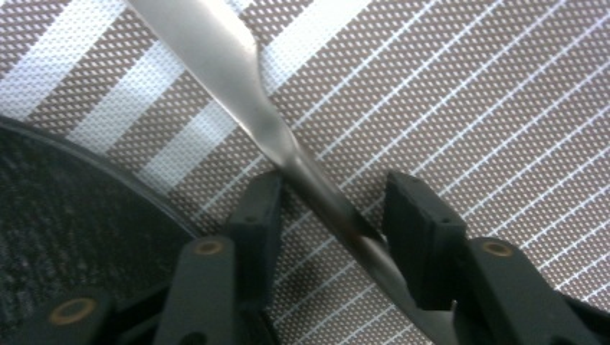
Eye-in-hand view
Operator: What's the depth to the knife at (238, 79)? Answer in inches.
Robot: 3.7 in
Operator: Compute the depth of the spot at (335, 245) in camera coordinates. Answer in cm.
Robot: 11.2 cm
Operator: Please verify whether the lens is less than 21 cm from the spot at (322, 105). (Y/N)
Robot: Y
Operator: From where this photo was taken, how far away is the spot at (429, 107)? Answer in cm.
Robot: 10.0 cm
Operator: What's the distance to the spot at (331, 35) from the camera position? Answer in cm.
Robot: 9.3 cm
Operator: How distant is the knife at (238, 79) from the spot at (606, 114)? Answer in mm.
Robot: 120 mm
